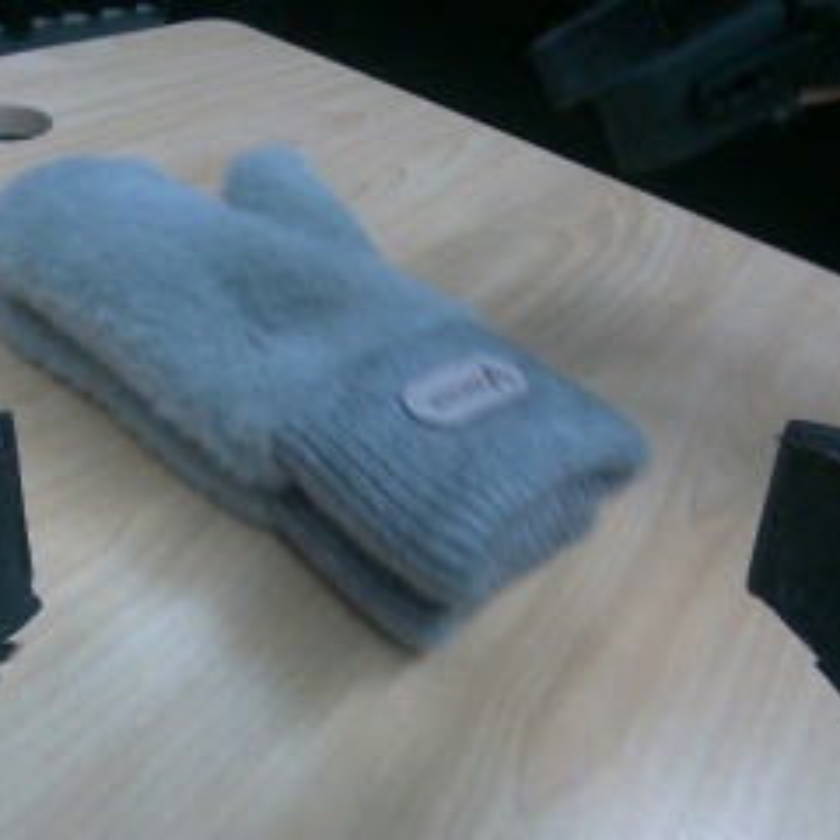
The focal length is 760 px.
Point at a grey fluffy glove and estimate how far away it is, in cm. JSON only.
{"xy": [316, 386], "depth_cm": 19.9}
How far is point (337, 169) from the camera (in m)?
0.425
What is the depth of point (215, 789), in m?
0.175
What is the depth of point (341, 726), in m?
0.190
